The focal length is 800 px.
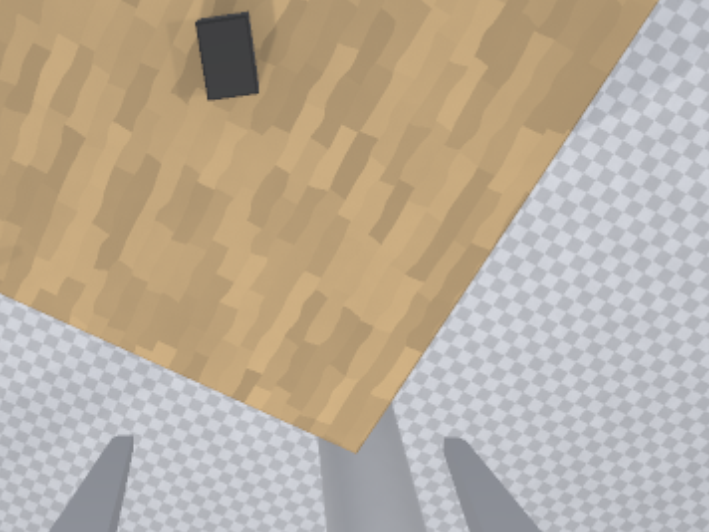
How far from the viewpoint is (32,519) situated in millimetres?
1614

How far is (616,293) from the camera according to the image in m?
1.547

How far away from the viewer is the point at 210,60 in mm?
380

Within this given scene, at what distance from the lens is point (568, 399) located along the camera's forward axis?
162.2 cm

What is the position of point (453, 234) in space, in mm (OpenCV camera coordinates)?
(53, -17, 453)

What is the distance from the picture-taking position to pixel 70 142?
41.2cm

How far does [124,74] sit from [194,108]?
4.0cm

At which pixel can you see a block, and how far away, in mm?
[228,56], 381 mm

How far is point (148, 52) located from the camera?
0.400m

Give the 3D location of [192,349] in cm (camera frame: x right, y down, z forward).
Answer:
(-9.6, 5.0, 46.3)

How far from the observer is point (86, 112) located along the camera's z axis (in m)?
0.407

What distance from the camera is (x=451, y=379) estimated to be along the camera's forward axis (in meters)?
1.582
